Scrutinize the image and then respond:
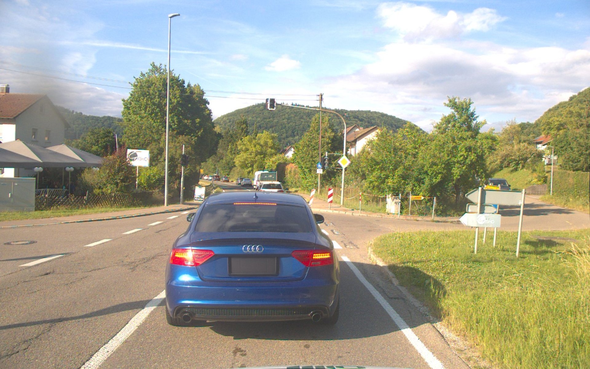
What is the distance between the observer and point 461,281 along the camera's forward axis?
7.72 m

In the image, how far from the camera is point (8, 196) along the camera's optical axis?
73.8 feet

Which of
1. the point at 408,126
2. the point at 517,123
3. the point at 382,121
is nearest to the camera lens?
the point at 408,126

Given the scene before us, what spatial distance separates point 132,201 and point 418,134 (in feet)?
56.3

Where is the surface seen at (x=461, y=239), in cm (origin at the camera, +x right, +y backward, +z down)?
(455, -1400, 156)

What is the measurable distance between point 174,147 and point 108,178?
18039mm

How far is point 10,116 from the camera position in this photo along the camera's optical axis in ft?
155

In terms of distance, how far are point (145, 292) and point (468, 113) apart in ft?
83.2

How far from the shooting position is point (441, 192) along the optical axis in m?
27.6

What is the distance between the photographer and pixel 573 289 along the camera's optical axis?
6.71 metres

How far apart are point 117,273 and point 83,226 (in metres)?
11.1

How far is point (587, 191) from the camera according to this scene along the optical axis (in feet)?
124

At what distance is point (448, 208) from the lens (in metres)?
28.6

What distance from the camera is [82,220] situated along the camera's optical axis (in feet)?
66.4

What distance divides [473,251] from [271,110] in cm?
2072

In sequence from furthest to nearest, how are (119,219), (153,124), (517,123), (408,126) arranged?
(517,123), (153,124), (408,126), (119,219)

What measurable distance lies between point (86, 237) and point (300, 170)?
4460cm

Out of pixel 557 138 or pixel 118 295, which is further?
pixel 557 138

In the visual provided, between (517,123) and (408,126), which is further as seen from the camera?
(517,123)

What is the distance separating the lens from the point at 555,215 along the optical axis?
29846 millimetres

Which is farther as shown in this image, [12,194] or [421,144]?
[421,144]

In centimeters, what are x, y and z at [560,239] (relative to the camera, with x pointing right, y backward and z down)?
(831, -1584, 175)

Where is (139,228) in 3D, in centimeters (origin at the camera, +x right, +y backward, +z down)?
(-544, -1678, 152)
